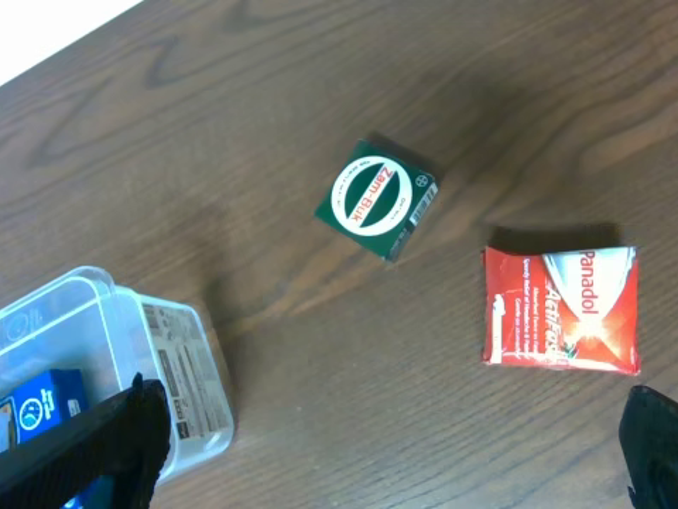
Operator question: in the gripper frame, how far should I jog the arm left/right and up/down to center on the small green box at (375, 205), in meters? Left by 0.014 m; down by 0.027 m.
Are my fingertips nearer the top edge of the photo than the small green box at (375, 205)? No.
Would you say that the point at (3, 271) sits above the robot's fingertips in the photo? Yes.
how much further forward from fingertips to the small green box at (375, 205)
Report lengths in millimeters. 218 mm.
